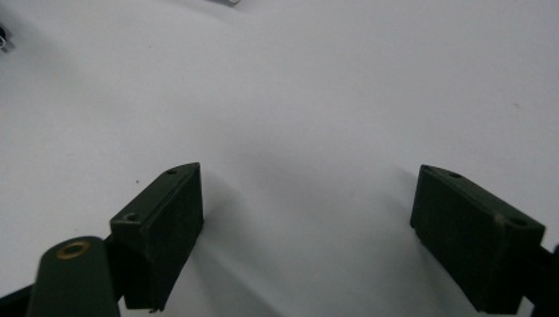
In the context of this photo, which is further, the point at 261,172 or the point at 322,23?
the point at 322,23

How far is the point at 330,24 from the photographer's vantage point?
0.155 metres

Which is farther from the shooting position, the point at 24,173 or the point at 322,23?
the point at 322,23

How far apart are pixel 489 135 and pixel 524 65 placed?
0.168 ft

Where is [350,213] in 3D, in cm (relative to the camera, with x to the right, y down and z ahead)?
(2.6, 2.0, 10.3)

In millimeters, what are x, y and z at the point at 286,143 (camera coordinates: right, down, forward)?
(3, -6, 118)

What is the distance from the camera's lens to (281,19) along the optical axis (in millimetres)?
158

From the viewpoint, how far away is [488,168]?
11.1cm

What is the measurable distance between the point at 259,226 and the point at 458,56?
0.129 metres

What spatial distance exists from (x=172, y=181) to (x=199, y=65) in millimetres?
85

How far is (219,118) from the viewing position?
125mm

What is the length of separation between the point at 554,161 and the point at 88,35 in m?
0.225

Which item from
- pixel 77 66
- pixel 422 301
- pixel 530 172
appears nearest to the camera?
pixel 422 301

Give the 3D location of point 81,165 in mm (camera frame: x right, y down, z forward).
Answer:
(-79, 3, 114)

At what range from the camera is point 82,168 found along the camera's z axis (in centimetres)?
11.3

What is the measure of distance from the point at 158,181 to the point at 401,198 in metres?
0.083

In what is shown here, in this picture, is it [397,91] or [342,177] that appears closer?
[342,177]

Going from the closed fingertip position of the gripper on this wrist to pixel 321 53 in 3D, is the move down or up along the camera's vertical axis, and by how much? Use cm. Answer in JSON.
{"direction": "up", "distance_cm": 5.9}

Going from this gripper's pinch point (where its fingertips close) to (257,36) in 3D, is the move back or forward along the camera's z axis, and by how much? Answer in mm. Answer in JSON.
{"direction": "forward", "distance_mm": 39}

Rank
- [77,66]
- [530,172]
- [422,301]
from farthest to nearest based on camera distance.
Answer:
[77,66], [530,172], [422,301]

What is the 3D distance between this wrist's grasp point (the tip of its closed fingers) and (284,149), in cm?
1.3

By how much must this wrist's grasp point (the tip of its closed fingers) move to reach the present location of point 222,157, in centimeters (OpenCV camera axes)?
(-3.2, -0.7, 0.3)

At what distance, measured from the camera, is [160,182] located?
7.4cm

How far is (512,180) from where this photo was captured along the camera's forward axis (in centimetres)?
10.9

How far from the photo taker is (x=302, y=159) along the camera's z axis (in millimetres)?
114

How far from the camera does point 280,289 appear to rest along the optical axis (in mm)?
91
